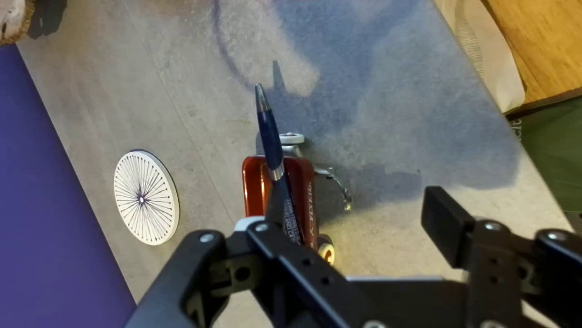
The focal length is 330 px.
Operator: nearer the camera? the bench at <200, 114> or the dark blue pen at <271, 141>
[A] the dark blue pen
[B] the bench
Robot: [A] the dark blue pen
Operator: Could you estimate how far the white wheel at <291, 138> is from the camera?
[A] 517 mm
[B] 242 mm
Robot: [B] 242 mm
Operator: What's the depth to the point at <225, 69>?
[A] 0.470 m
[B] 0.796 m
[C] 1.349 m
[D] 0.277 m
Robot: [D] 0.277 m
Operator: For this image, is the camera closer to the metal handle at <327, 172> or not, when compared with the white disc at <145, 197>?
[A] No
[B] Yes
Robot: [B] Yes
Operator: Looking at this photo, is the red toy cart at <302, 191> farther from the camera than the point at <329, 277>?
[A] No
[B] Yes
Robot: [B] Yes
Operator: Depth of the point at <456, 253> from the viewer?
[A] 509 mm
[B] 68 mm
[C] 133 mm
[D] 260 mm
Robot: [C] 133 mm
